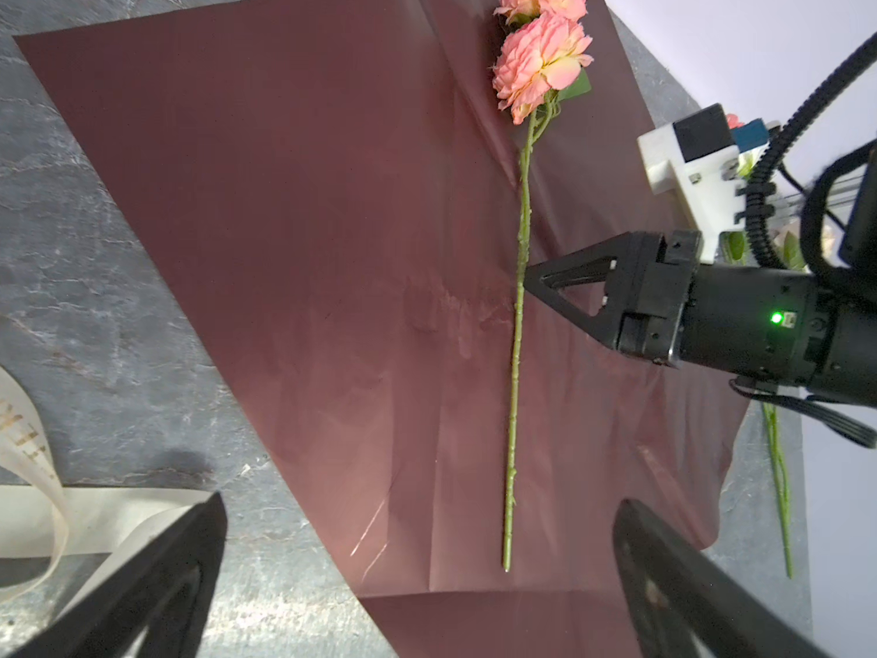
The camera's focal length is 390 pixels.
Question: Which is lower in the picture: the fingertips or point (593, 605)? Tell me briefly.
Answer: Point (593, 605) is lower in the picture.

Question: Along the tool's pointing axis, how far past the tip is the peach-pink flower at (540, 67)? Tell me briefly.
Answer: 279 millimeters more.

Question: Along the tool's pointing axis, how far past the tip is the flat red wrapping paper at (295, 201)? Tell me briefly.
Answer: 178 millimeters more.

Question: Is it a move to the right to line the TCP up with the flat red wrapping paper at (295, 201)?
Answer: nope

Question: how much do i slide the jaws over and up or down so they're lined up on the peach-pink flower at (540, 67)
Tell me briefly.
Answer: Move 104 millimeters to the right and 103 millimeters up.

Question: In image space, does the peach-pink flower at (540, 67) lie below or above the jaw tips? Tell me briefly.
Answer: In the camera image, the peach-pink flower at (540, 67) is above the jaw tips.

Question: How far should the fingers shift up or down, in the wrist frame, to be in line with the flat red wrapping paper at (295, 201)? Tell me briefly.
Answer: About 32 millimeters up.

